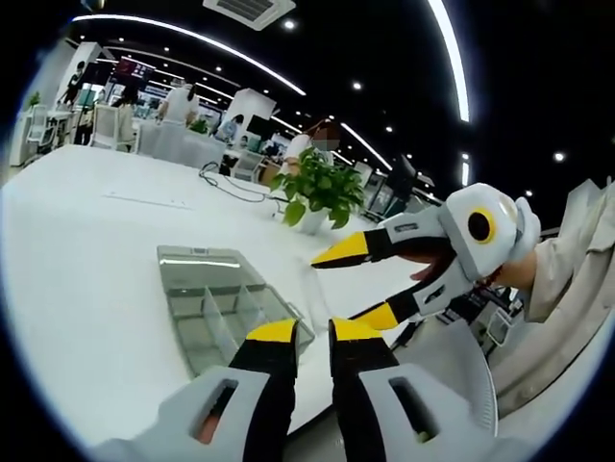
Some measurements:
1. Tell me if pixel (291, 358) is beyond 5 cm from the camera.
yes
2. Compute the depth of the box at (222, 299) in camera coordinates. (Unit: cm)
25.6
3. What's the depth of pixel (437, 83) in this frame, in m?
2.078
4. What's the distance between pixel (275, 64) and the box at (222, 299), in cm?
500.0
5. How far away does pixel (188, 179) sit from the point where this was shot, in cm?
75.7
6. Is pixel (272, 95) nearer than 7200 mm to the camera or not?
yes
